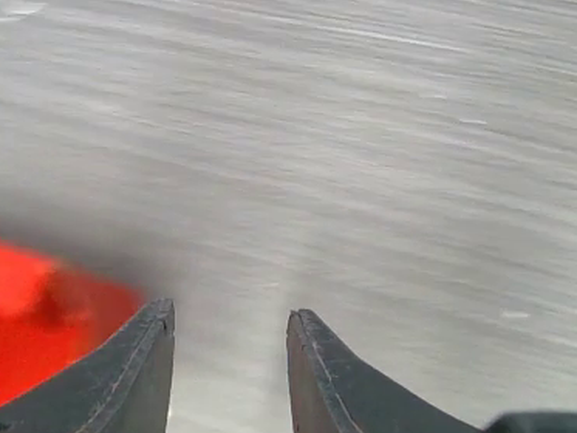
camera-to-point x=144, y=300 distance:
30 centimeters
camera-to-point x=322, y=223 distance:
29 centimeters
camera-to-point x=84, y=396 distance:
8 centimeters
